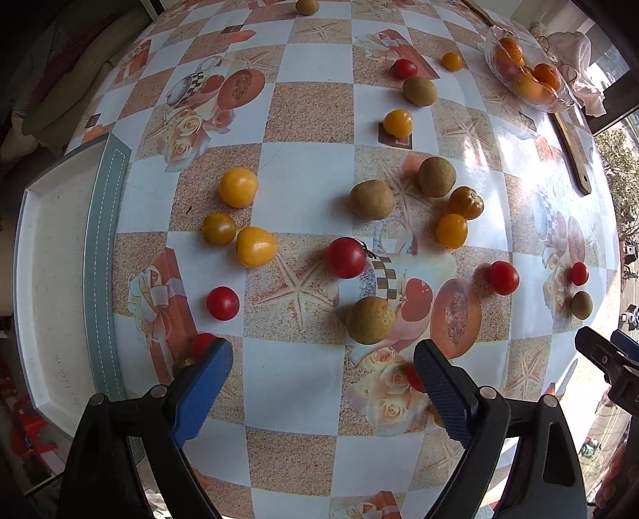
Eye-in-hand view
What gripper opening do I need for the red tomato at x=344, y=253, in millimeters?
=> Approximately 22 millimeters
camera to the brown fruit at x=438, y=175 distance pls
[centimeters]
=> Approximately 13.0 centimeters
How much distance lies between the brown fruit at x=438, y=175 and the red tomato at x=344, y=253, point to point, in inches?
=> Approximately 3.0 inches
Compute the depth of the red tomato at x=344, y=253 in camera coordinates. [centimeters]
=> Approximately 13.0 centimeters
